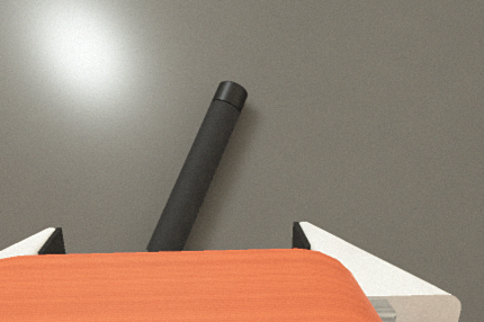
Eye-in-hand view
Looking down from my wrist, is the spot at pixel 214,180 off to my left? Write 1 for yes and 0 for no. 0
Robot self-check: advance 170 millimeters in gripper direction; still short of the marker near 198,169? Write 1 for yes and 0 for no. 0
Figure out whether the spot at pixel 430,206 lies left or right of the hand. To bring the tool in line with the spot at pixel 430,206, nudge it right.
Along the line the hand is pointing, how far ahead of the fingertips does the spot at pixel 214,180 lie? Counting only the direction the gripper points, the spot at pixel 214,180 is ahead of the jaw tips by 100 millimeters.
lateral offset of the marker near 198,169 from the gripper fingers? With respect to the gripper tips, the lateral displacement of the marker near 198,169 is 6 millimeters right.
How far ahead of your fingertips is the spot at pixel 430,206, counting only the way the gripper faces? To be level with the spot at pixel 430,206, the gripper must still advance 79 millimeters.
